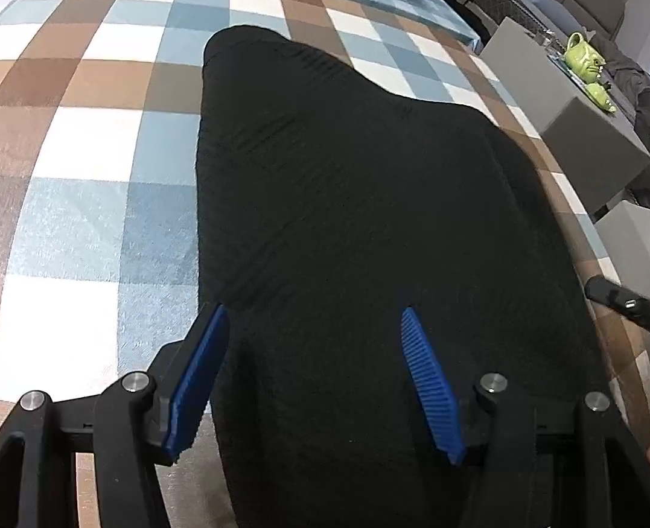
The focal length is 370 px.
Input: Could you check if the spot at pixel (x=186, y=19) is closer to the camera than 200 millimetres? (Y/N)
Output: N.
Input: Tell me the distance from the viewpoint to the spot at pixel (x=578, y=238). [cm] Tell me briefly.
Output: The distance between the lens and the spot at pixel (x=578, y=238) is 40.5 centimetres.
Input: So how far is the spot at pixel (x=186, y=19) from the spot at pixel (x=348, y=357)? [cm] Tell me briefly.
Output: Going straight from the spot at pixel (x=186, y=19) to the spot at pixel (x=348, y=357) covers 38.1 centimetres.
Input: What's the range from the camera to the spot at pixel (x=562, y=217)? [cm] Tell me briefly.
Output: Measured from the camera, the spot at pixel (x=562, y=217) is 41.1 centimetres away.
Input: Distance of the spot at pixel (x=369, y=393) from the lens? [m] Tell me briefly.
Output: In camera coordinates, the spot at pixel (x=369, y=393) has a depth of 0.170 metres.
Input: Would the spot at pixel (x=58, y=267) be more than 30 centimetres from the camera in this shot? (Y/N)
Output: N.
